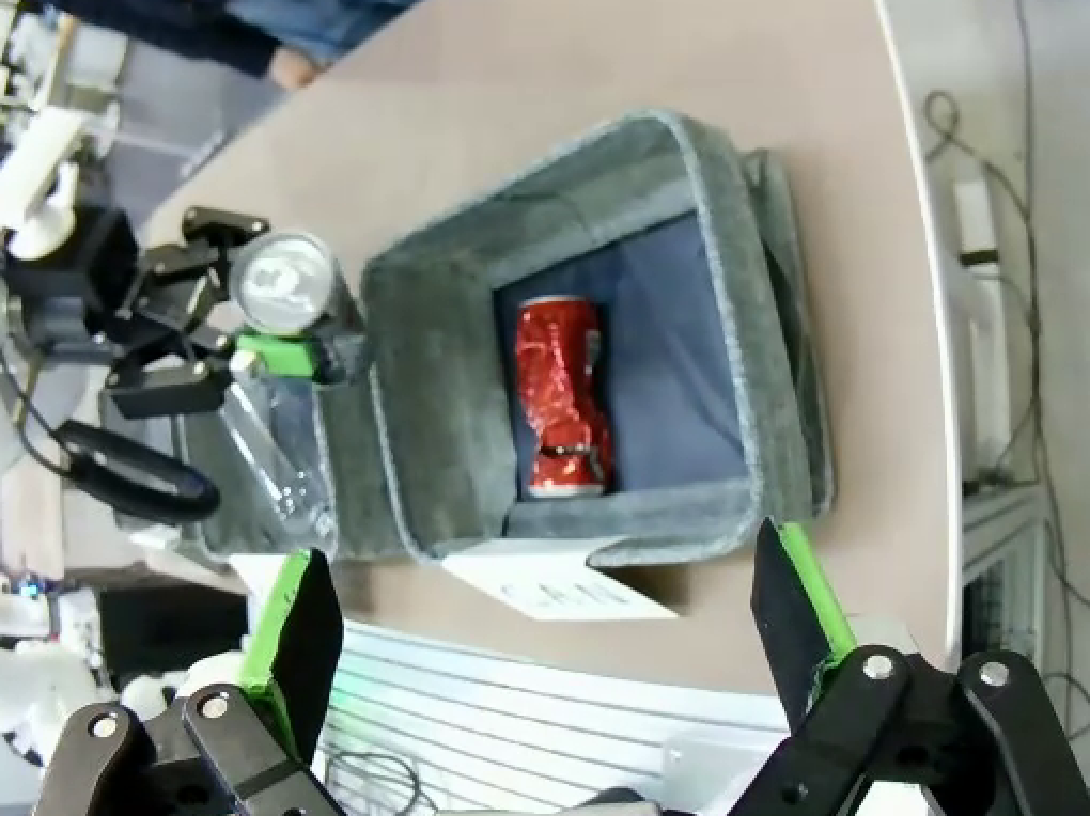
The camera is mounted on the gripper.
(1) gripper aperture needed for the red can @ (561, 394) in centimetres? Round it.
Solution: 5
(2) What's the camera depth reading for the red can @ (561, 394) in centimetres? Round it.
Solution: 49
(3) Work out how long the red can @ (561, 394) is. Give it in centimetres. Round it.
Solution: 13
(4) Is the dark can @ (287, 283) nearer the camera than the basket @ (456, 404), or is it the reverse?
Solution: dark can
